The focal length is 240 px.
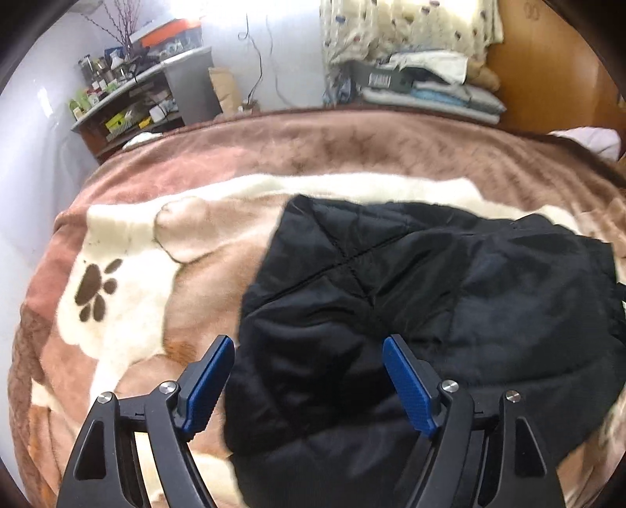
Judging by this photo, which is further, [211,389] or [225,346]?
[225,346]

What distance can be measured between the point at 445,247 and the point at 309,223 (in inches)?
3.40

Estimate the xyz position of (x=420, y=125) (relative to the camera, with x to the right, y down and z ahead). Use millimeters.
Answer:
(233, -312, 402)

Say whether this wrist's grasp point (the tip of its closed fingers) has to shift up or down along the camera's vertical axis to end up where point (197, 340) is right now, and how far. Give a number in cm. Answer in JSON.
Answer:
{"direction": "down", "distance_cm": 3.8}

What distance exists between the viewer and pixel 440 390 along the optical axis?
68 millimetres

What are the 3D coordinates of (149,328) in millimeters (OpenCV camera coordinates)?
(-194, 67, 239)

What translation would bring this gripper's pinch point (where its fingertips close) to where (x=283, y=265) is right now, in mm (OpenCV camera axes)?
(-15, -39, 4)

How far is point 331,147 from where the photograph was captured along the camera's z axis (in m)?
0.37

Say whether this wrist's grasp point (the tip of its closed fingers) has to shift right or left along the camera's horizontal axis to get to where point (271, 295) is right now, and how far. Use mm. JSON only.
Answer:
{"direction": "left", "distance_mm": 21}

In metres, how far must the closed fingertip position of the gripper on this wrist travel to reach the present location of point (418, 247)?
0.08

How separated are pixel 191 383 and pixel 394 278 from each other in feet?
0.37

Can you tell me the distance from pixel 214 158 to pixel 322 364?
0.43 metres

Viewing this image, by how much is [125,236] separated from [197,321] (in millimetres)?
219

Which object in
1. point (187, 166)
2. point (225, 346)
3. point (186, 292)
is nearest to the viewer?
point (225, 346)

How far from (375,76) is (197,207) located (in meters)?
0.94

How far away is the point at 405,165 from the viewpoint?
347 millimetres

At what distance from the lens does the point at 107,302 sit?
0.26m

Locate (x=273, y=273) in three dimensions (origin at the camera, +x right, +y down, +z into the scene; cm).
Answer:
(-2.1, 0.0, 13.3)

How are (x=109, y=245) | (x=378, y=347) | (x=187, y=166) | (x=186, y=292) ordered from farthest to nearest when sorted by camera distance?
(x=187, y=166)
(x=109, y=245)
(x=186, y=292)
(x=378, y=347)

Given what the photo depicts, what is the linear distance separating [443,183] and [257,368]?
0.37 meters

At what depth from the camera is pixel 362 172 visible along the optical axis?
34.2 centimetres

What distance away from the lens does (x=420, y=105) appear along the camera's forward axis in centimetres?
71.6

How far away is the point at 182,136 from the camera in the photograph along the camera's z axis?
1.460 feet

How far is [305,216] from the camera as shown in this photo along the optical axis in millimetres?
146

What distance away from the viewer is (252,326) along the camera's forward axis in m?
0.12

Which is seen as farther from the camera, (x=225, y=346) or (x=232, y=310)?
(x=232, y=310)

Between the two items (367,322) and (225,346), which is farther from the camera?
(367,322)
